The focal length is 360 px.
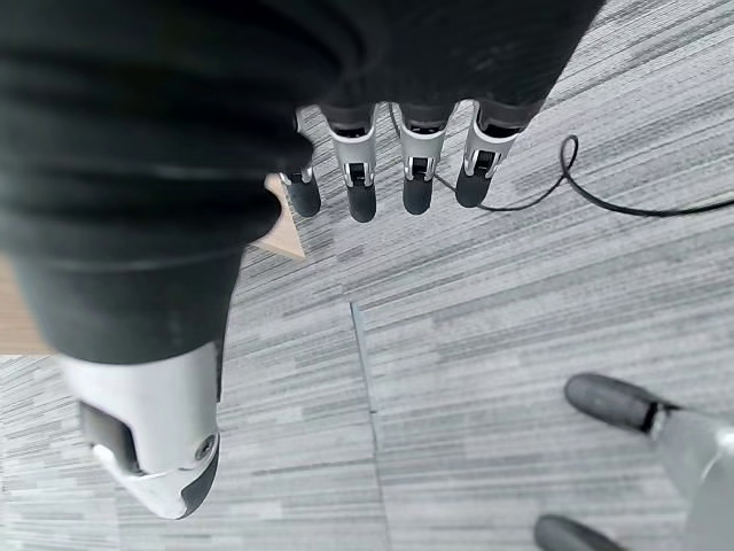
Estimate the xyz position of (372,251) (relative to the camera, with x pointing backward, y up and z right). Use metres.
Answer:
(-0.768, 0.087, 0.047)

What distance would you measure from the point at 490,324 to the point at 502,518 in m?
0.315

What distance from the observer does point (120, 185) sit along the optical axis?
4.3 cm

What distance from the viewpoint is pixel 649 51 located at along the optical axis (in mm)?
557

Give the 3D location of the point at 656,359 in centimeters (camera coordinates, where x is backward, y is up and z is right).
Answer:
(-51.3, -9.6, 43.5)

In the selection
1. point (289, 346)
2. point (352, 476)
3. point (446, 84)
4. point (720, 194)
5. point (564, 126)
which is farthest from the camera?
point (289, 346)

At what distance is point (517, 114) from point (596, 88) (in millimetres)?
649

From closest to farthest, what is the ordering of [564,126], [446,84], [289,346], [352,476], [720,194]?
[446,84]
[720,194]
[564,126]
[352,476]
[289,346]

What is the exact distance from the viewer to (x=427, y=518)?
649 mm

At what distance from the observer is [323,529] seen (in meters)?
0.749

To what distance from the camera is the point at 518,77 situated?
78 millimetres

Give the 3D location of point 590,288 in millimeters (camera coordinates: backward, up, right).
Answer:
(-564, 6, 373)

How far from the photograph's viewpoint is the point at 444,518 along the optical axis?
635 mm

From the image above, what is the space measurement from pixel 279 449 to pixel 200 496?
0.752 metres

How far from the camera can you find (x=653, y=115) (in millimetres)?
545

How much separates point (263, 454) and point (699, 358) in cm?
82.7

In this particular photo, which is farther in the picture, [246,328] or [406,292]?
[246,328]

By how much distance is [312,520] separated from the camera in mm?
767

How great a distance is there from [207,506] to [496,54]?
44.34 inches

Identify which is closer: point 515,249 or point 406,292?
point 515,249

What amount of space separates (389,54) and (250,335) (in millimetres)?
909

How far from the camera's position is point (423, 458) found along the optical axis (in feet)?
2.174
